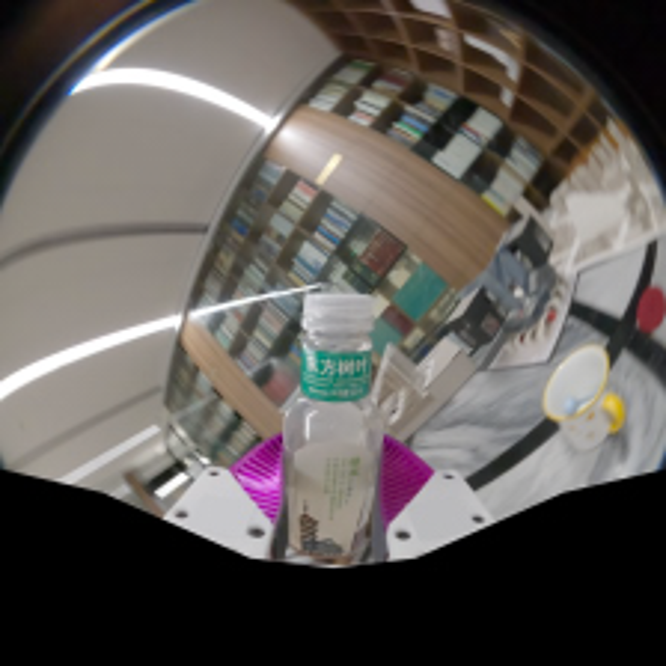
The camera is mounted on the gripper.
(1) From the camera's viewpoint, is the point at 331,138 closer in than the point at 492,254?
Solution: No
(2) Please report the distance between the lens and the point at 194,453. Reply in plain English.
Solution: Roughly 4.68 m.
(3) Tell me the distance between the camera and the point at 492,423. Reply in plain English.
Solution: Roughly 0.42 m from the viewpoint.
